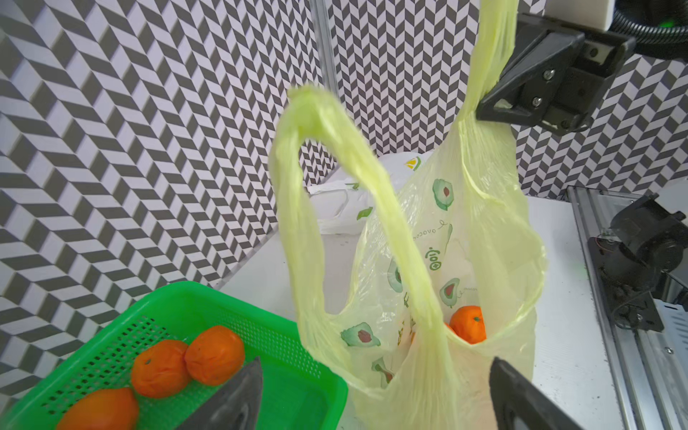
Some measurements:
**Tool tip moves 20 centimetres along its heading. Still short of the orange at x=161, y=378 afterwards? (yes/no)**
no

**Please report the left/right offset of the orange at x=161, y=378 from the gripper.**
27.8 centimetres to the left

**Please report the up or down distance, in the wrist camera image, between the gripper's pointing line and the orange at x=161, y=378.**
23.6 centimetres down

